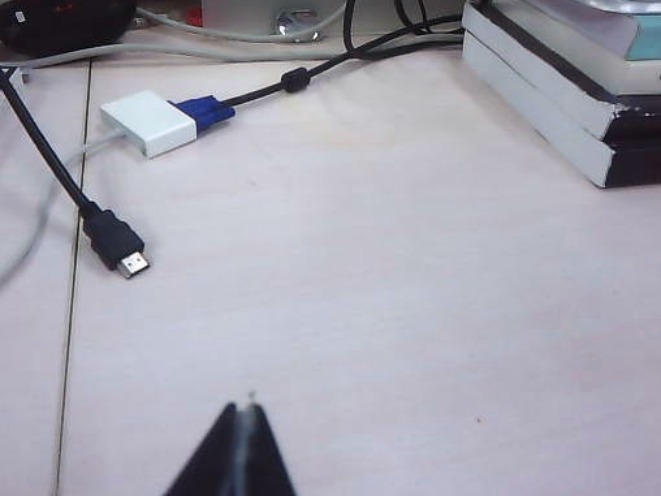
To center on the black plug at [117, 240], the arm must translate left.
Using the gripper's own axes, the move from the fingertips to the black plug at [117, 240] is 8.5 cm to the left, 8.9 cm down and 18.2 cm forward.
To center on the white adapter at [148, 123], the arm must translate left.
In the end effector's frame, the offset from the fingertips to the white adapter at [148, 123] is 9.4 cm to the left, 7.4 cm down and 29.6 cm forward.
